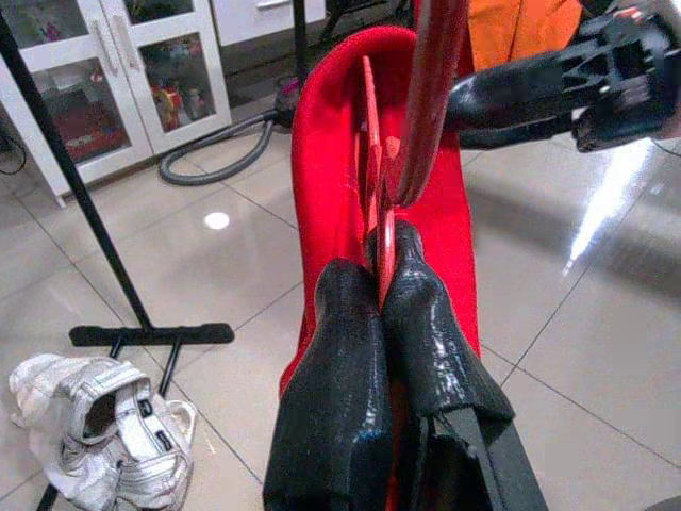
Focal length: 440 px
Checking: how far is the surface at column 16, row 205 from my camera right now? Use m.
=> Roughly 1.398 m
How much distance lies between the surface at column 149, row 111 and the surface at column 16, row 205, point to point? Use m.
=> Roughly 0.522 m
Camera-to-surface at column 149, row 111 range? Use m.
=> Roughly 1.438 m
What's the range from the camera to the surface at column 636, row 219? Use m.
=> Roughly 1.338 m
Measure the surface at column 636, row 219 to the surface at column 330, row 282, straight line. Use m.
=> Roughly 1.559 m
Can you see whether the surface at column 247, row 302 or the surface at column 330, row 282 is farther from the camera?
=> The surface at column 247, row 302
